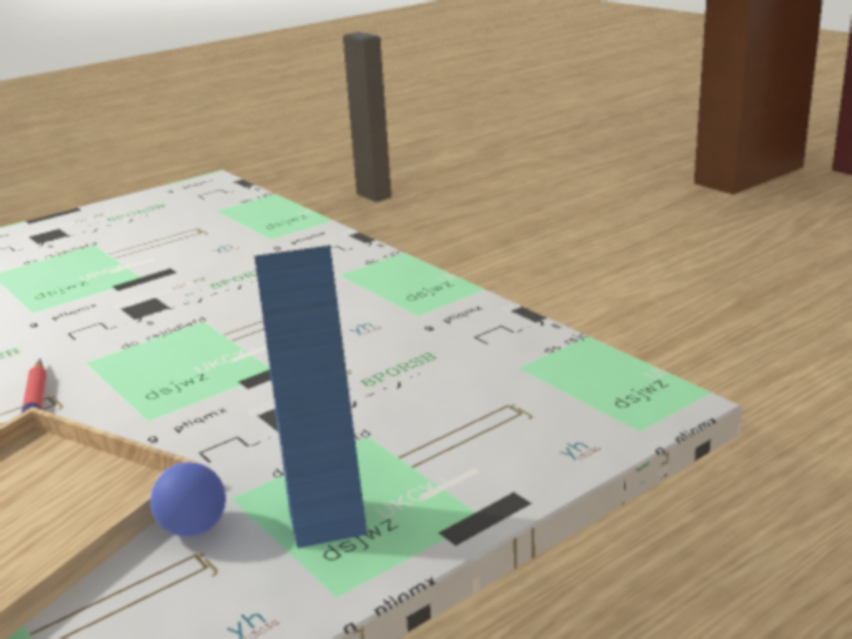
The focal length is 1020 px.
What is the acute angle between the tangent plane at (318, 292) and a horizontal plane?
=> 78 degrees
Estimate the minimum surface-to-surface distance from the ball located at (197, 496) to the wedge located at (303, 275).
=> 1.6 in
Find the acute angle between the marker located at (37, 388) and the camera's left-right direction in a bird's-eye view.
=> 75 degrees
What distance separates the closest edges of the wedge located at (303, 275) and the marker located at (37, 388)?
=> 10.3 in
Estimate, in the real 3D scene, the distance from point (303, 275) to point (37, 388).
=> 13.9 in
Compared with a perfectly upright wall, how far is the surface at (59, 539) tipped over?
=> 90 degrees
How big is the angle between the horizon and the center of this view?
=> 26 degrees
